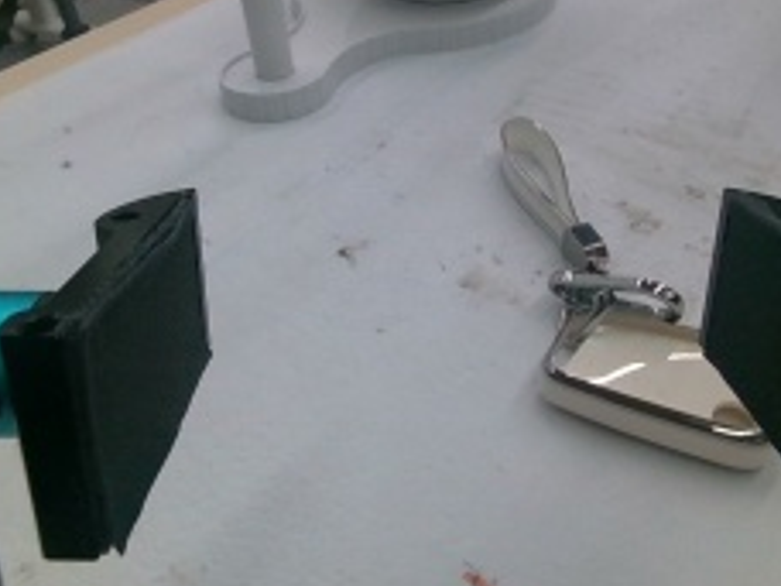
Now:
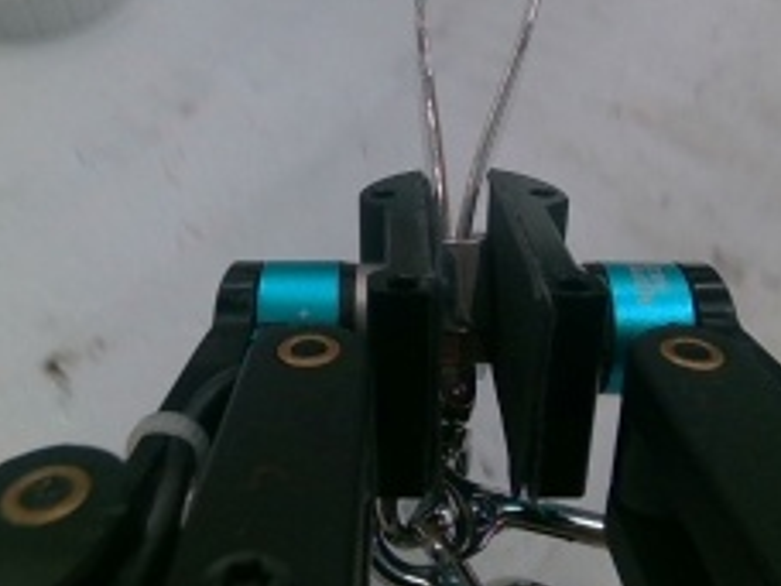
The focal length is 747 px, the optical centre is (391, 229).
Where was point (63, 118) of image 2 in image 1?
[313, 153]
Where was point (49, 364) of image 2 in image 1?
[341, 252]
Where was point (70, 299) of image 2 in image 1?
[342, 227]
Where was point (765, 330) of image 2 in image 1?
[718, 217]
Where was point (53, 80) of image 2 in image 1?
[301, 138]
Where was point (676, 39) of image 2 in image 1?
[656, 96]
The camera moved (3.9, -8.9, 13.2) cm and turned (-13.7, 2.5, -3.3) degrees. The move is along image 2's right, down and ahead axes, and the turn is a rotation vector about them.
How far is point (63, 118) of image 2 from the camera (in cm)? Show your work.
In image 1: (313, 153)
Lens distortion: small
Without the rotation = (313, 153) rotated by (13.7, -2.5, 3.3) degrees = (285, -42)
Disparity in x = 285 - 63 = 222 px
Pixels from centre = 285 - 391 = -106 px
Depth = (focal length × move right - pixels from centre × move ahead) / disparity = (747 × 3.9 - (-106) × 13.2) / 222 = (2913.3 - (-1399.2)) / 222 = 4312.5 / 222 = 19.4 cm
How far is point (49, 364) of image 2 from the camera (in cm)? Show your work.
In image 1: (341, 252)
Lens distortion: small
Without the rotation = (341, 252) rotated by (13.7, -2.5, 3.3) degrees = (311, 67)
Disparity in y = 67 - 364 = -297 px
Pixels from centre = 67 - 229 = -162 px
Depth = (focal length × move down - pixels from centre × move ahead) / disparity = (747 × (-8.9) - (-162) × 13.2) / (-297) = (-6648.3 - (-2138.4)) / (-297) = -4509.9 / (-297) = 15.2 cm
